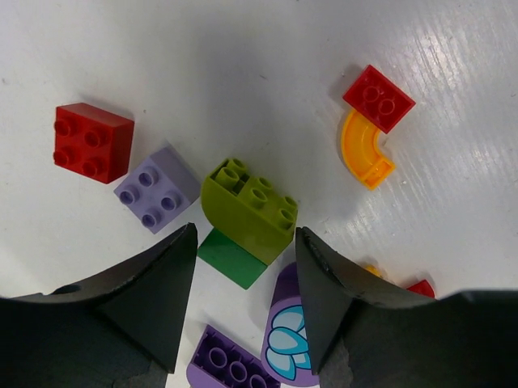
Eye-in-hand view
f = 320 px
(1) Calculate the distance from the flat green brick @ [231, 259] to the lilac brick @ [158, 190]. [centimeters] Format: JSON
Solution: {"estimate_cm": 5.0}
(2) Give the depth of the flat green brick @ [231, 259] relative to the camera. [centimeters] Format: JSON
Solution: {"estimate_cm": 14.8}
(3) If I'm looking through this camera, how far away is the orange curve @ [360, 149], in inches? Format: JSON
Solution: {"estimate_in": 5.7}
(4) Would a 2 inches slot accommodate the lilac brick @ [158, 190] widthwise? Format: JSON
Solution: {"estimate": true}
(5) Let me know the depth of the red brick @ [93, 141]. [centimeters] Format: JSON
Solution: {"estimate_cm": 15.5}
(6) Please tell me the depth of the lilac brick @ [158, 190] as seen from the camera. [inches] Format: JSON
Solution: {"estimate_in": 6.2}
